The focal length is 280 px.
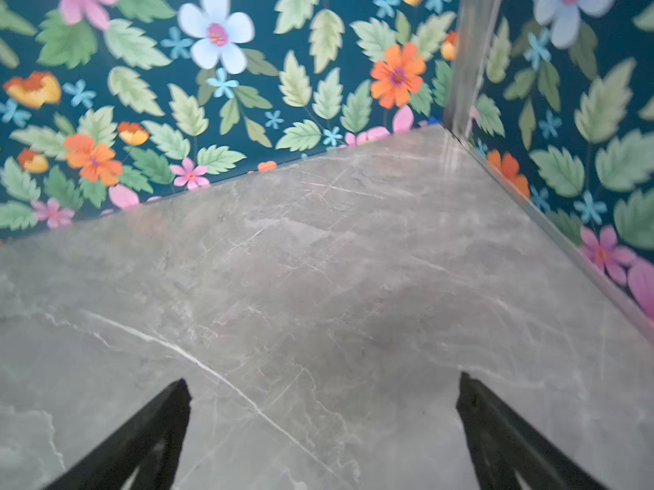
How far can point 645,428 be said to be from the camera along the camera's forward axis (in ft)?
0.64

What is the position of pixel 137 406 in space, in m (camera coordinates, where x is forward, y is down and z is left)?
(0.079, 0.043, 0.054)

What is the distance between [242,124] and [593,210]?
47.4 centimetres

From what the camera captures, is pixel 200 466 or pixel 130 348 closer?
pixel 200 466

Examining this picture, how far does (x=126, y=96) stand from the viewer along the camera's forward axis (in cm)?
37.8

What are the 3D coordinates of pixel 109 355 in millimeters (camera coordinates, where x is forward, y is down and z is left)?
(297, 111, 233)

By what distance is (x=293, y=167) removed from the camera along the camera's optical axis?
0.45 meters

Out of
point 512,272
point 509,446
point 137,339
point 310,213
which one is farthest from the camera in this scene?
point 310,213

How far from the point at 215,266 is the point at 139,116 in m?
0.25

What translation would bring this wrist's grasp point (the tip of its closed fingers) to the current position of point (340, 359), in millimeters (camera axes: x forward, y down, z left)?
(160, 50, -14)

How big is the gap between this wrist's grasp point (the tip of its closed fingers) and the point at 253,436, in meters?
0.18

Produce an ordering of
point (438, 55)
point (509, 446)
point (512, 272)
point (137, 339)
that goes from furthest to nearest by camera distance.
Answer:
point (438, 55)
point (137, 339)
point (512, 272)
point (509, 446)

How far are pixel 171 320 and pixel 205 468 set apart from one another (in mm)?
146

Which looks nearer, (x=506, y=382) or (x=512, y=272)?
(x=506, y=382)

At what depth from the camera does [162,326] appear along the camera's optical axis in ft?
1.01

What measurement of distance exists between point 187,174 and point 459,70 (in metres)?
0.48

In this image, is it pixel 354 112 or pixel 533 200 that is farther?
pixel 354 112

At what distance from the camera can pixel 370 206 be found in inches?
14.52

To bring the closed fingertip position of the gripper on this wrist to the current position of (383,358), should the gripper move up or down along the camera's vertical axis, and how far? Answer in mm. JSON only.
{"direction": "down", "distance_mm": 48}

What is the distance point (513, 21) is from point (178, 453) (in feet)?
1.67

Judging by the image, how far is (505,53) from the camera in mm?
374

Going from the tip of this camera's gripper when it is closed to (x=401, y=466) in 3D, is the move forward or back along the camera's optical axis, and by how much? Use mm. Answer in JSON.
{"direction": "forward", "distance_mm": 109}

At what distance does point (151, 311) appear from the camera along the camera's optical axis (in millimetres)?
322

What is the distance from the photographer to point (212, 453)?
0.747 ft

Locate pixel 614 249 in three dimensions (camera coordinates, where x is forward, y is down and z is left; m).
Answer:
(0.298, 0.005, -0.309)

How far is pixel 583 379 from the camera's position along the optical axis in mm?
217

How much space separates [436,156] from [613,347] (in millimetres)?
281
